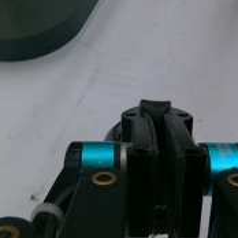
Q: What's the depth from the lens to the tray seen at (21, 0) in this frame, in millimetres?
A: I'd estimate 356 mm.
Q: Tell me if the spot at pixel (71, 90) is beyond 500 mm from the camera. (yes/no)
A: No.
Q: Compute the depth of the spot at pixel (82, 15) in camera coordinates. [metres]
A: The spot at pixel (82, 15) sits about 0.320 m away.
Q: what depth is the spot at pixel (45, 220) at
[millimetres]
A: 63 mm.
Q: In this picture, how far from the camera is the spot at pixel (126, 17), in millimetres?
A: 341 mm.
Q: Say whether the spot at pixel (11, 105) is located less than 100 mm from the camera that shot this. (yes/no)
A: No.
